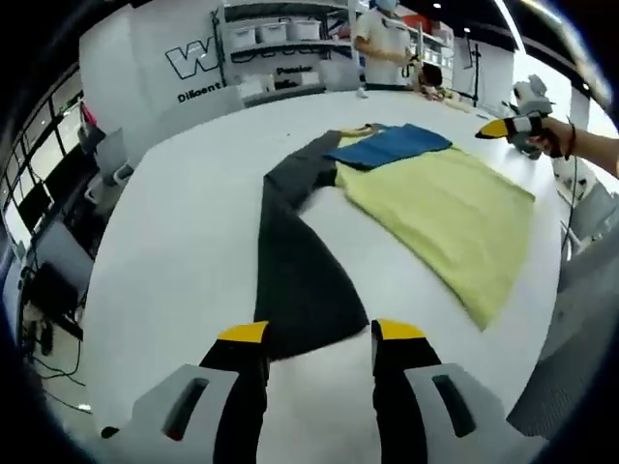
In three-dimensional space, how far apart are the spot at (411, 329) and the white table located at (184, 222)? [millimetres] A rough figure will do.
Roughly 292 millimetres.
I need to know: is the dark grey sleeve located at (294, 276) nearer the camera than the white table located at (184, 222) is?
Yes.
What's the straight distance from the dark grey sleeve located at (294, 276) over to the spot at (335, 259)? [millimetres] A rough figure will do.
Roughly 40 millimetres.
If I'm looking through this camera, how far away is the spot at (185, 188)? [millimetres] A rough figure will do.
Roughly 323 millimetres.
